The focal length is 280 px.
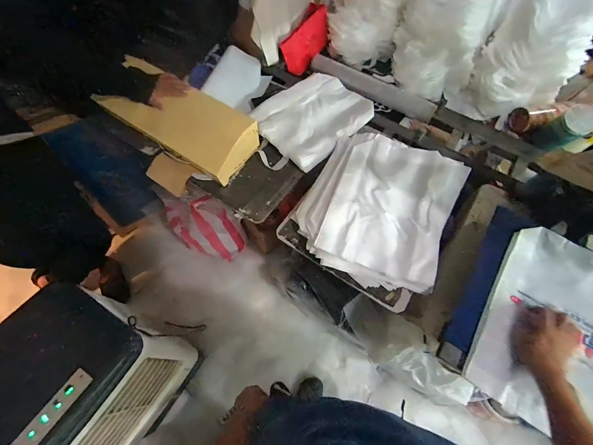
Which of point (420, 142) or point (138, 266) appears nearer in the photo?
point (420, 142)

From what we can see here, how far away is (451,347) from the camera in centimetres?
57.9

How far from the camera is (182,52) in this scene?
3.611ft

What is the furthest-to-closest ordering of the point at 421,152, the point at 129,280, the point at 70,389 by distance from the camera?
the point at 129,280 → the point at 421,152 → the point at 70,389

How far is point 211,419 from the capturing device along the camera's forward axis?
1.31 m

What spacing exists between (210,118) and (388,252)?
67.2 centimetres

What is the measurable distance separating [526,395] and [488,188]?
23.27 inches

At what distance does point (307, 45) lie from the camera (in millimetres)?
1062

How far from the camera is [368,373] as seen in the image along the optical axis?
1.27 m

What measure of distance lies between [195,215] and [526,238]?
1.13m

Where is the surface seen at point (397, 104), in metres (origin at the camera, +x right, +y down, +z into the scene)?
(0.383, -0.451, 1.058)

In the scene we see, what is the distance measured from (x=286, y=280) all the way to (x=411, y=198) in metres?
0.62

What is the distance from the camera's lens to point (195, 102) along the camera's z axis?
861 mm

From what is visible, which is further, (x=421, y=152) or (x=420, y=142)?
(x=420, y=142)

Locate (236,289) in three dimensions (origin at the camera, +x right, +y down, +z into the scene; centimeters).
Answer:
(-32.9, 36.3, 150.9)

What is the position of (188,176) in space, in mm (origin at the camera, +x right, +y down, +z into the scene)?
(-341, -146, 877)

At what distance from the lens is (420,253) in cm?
69.4

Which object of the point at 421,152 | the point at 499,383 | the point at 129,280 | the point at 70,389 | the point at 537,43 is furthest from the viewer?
the point at 129,280

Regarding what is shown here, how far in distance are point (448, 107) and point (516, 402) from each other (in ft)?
3.19

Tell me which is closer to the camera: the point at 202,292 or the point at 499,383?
the point at 499,383

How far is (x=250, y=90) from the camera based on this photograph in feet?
3.60

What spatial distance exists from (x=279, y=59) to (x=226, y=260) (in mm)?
985

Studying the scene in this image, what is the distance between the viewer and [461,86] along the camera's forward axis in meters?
1.11
